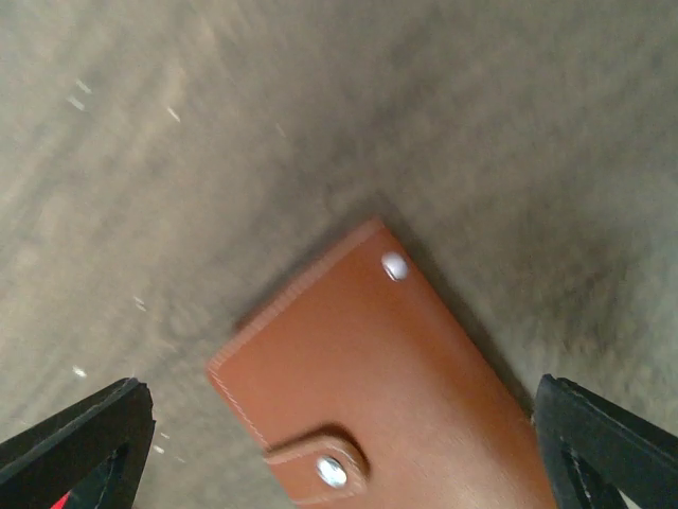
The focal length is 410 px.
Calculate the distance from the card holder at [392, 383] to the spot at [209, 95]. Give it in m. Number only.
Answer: 0.115
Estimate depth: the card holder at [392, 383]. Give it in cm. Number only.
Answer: 11.5
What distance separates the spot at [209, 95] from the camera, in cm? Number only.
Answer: 14.6
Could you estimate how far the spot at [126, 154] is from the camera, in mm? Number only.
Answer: 168
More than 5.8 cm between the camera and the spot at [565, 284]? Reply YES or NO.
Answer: YES.
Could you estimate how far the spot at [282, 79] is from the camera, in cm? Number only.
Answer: 13.3
